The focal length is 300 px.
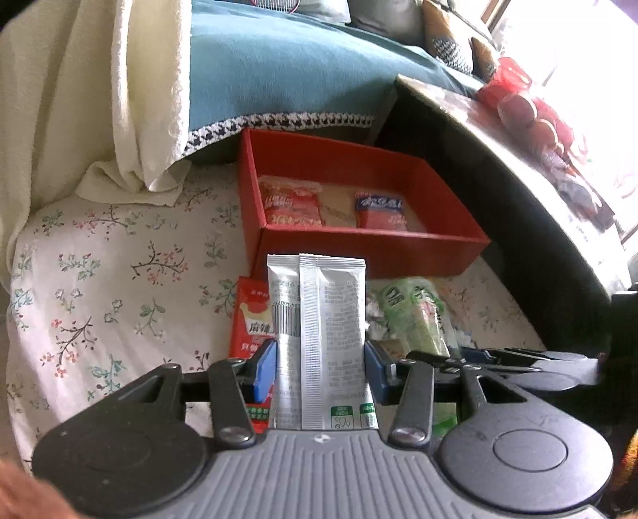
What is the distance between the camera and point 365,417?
0.451 ft

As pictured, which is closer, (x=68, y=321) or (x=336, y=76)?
(x=68, y=321)

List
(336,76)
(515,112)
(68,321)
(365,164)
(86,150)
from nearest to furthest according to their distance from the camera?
(68,321) < (86,150) < (336,76) < (365,164) < (515,112)

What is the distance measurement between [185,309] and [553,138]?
0.74 meters

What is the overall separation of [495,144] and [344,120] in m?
0.25

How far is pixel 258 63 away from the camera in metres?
0.28

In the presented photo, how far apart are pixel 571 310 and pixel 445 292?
8.64 inches

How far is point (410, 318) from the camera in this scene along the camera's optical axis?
254mm

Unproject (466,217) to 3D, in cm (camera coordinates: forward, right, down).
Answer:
(36.4, 19.7, -8.0)

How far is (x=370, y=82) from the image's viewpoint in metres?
0.39

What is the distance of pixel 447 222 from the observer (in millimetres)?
394

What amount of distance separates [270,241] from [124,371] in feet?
0.52

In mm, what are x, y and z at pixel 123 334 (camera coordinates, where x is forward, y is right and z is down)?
(200, -162, 47)

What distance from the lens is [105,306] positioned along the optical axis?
0.674 ft

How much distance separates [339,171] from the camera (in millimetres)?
408

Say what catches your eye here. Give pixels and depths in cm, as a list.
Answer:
- red packet (251, 323): 23.8 cm
- flowered cloth (99, 287): 21.2 cm
- silver-white sachet (319, 319): 15.9 cm
- red-and-white snack pack (291, 201): 34.7 cm
- blue-and-red snack pack (381, 209): 38.1 cm

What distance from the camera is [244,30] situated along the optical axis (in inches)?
12.14

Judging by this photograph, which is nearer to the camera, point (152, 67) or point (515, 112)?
point (152, 67)
